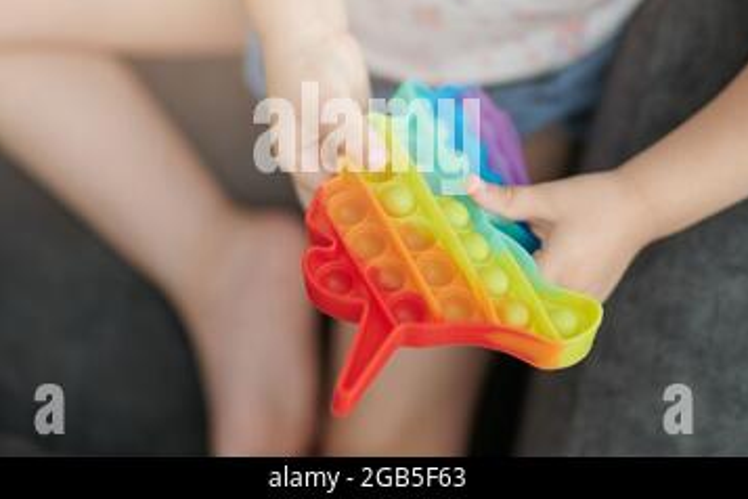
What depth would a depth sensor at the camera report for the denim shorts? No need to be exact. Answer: Around 35 inches.
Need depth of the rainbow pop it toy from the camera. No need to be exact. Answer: That's 27 inches.
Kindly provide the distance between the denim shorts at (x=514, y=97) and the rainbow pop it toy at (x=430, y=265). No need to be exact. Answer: I get 9 inches.
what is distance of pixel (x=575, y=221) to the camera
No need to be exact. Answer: Maybe 29 inches.
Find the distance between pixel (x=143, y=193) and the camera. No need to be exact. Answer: Roughly 40 inches.
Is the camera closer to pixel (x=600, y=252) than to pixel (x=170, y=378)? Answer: Yes.
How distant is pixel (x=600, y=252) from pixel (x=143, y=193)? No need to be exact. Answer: My estimate is 13 inches.
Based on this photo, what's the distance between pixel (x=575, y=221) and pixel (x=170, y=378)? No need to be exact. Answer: 15 inches or so.
